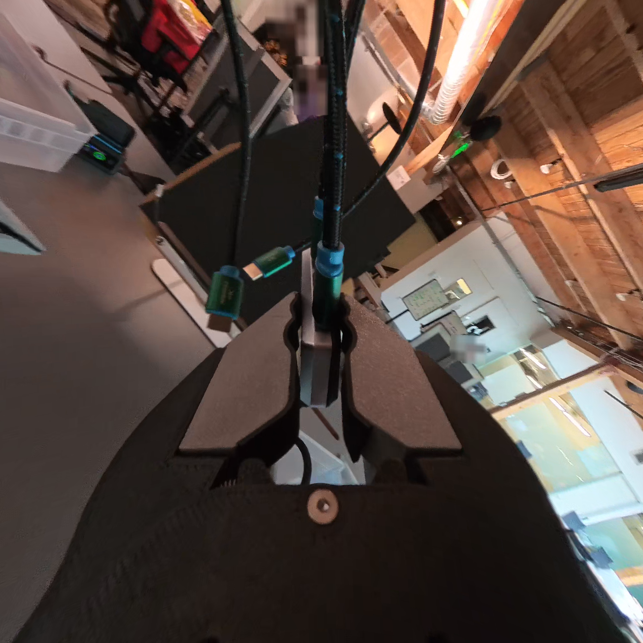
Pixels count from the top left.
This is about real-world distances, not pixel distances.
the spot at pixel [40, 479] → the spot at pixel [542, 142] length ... 553.7 centimetres.
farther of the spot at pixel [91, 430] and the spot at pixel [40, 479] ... The spot at pixel [91, 430].
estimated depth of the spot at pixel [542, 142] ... 377.1 centimetres.
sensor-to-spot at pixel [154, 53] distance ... 193.4 centimetres.
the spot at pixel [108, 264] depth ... 42.8 centimetres.
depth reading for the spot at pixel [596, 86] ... 264.9 centimetres.
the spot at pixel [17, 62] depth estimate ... 40.7 centimetres.
